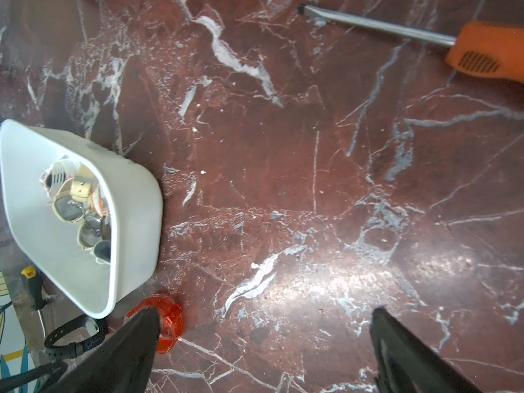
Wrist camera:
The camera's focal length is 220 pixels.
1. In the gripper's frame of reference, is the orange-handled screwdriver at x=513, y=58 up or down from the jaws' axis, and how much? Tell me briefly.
You'd move 9.4 cm up.
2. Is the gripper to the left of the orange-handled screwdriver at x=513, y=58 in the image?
Yes.
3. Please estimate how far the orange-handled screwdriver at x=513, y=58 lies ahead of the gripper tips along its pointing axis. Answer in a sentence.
In the gripper's forward direction, the gap from the tips to the orange-handled screwdriver at x=513, y=58 measures 5.8 cm.
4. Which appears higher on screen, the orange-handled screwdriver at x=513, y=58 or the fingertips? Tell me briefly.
The orange-handled screwdriver at x=513, y=58 is higher in the photo.
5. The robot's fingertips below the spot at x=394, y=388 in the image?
No.
